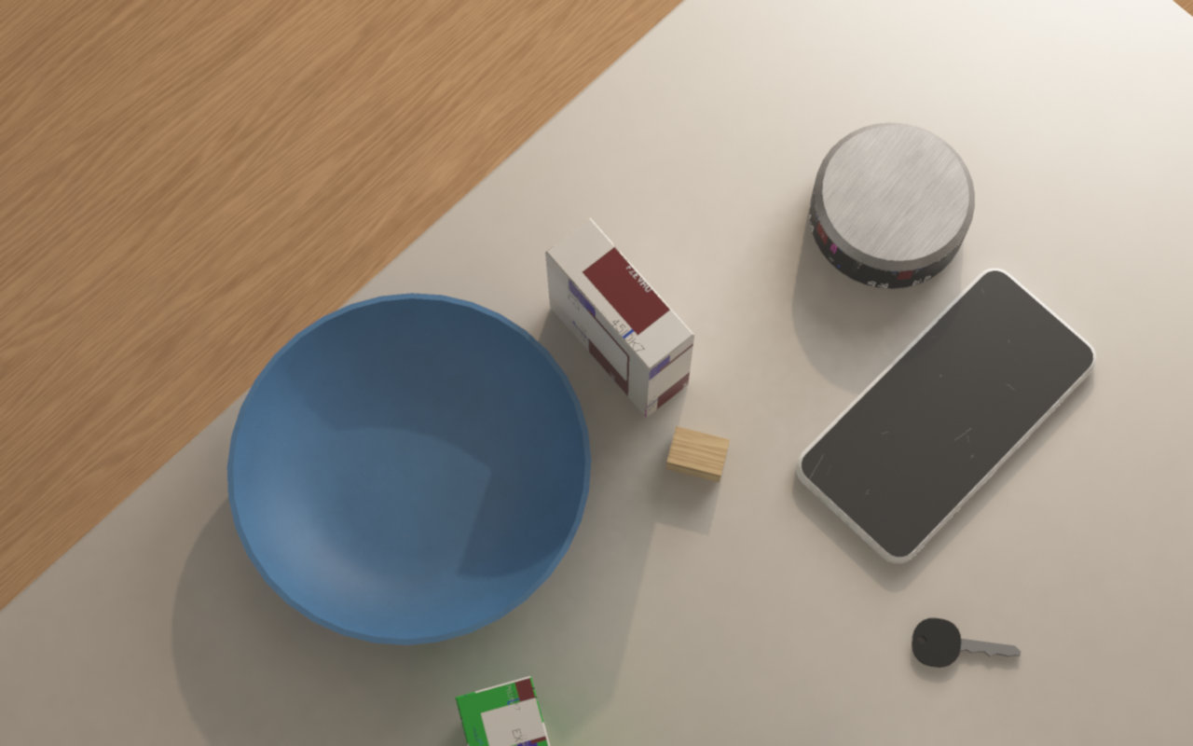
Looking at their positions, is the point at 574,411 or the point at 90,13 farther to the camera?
the point at 90,13

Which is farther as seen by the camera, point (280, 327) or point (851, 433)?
point (280, 327)

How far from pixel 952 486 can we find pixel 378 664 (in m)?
0.307

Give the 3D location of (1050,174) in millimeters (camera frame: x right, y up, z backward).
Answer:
(249, 108, -1049)

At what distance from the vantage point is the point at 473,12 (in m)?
1.838

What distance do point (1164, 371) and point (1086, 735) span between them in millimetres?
199

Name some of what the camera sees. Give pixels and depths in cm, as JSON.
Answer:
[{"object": "block", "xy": [697, 454], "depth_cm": 98.6}, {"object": "phone", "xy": [945, 415], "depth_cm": 99.8}]

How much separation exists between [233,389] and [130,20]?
0.390 meters

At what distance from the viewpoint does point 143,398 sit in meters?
1.719

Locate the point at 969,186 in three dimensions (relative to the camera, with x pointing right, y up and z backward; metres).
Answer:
(0.197, 0.099, -1.010)

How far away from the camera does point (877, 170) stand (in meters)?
1.012

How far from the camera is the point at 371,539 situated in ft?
3.228

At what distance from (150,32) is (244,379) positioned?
367mm

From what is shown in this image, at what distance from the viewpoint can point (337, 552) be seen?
97.9 cm

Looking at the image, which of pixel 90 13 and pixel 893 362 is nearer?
pixel 893 362

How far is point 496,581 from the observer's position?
0.964 m

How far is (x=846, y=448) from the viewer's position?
3.257 ft

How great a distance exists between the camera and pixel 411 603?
3.163 ft
